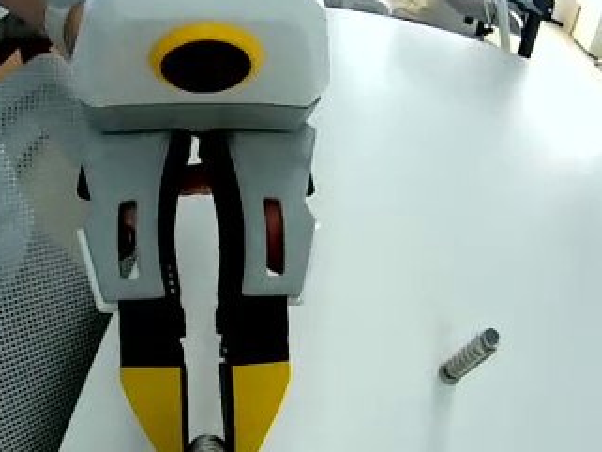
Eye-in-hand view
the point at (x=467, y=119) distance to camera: 441 millimetres
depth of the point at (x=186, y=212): 309 millimetres
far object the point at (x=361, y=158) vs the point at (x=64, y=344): the point at (x=361, y=158)
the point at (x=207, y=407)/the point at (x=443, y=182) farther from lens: the point at (x=443, y=182)
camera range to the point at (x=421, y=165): 371 millimetres
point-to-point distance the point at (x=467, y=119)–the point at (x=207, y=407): 419 millimetres
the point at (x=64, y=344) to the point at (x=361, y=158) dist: 301 millimetres
